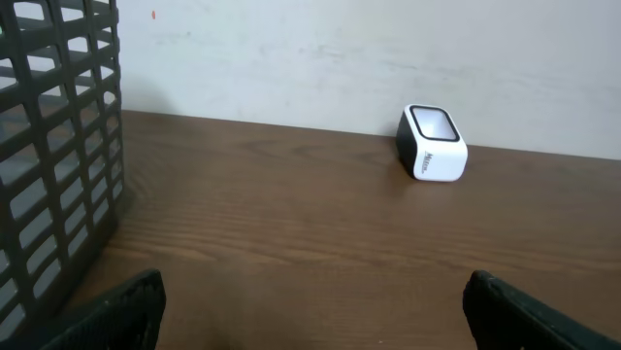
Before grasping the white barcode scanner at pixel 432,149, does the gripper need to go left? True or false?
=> False.
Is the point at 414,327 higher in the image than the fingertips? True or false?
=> False.
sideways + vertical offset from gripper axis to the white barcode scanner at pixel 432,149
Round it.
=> 19 centimeters to the right; 11 centimeters down.
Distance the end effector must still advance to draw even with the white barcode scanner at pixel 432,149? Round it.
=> 39 centimeters.
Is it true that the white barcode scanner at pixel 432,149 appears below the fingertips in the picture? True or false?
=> False.
